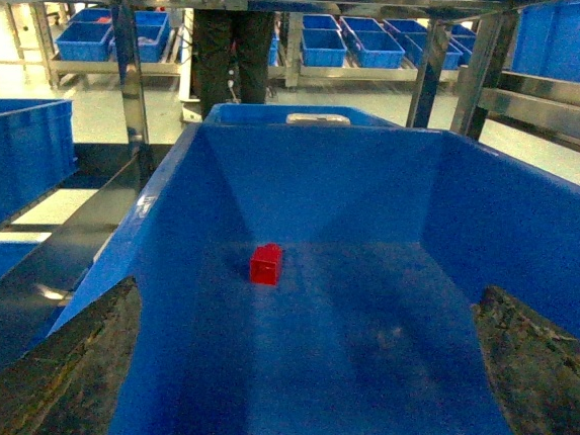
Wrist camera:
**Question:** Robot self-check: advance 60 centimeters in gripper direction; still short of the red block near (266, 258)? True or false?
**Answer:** False

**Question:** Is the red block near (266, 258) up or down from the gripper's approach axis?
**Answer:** down

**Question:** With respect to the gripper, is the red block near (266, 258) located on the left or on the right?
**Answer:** left

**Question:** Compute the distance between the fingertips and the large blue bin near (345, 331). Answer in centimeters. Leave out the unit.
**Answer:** 34.2

